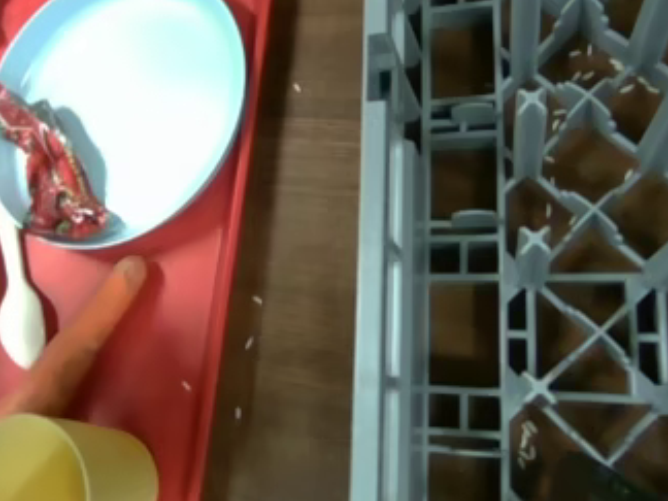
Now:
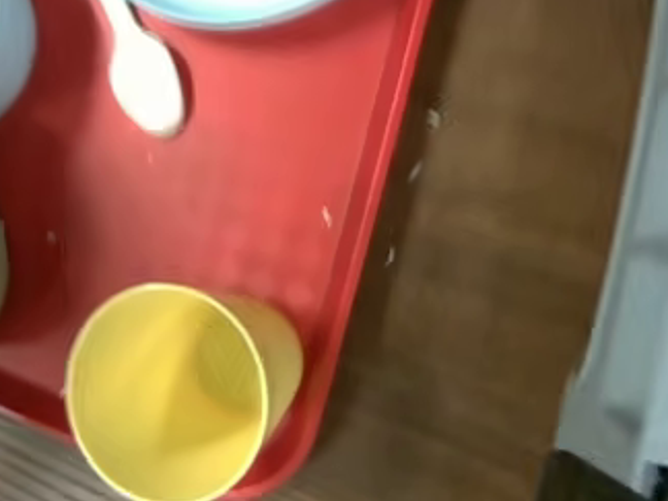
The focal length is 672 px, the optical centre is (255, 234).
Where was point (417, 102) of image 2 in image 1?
[242, 291]
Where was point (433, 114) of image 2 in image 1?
[256, 298]
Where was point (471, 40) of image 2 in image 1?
[276, 239]
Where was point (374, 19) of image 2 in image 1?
[206, 233]
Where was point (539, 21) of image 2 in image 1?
[321, 221]
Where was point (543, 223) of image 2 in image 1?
[344, 373]
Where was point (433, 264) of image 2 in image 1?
[269, 417]
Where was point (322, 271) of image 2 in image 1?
[186, 432]
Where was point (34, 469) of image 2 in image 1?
out of view
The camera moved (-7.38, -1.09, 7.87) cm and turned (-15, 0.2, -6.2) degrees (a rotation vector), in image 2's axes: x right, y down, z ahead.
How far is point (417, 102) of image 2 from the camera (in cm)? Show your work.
Same point in image 1: (242, 291)
Lens distortion: small
Without the rotation = (242, 291) rotated by (15, -0.2, 6.2) degrees = (243, 112)
Disparity in x = 243 - 417 = -174 px
Pixels from centre = 243 - 255 = -12 px
Depth = (focal length * move right - pixels from centre * move ahead) / disparity = (672 * (-7.38) - (-12) * 7.87) / (-174) = (-4959.36 - (-94.44)) / (-174) = -4864.92 / (-174) = 28.0 cm
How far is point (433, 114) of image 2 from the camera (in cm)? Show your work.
Same point in image 1: (256, 298)
Lens distortion: small
Without the rotation = (256, 298) rotated by (15, -0.2, 6.2) degrees = (256, 121)
Disparity in x = 256 - 433 = -177 px
Pixels from centre = 256 - 255 = 1 px
Depth = (focal length * move right - pixels from centre * move ahead) / disparity = (672 * (-7.38) - 1 * 7.87) / (-177) = (-4959.36 - 7.87) / (-177) = -4967.23 / (-177) = 28.1 cm
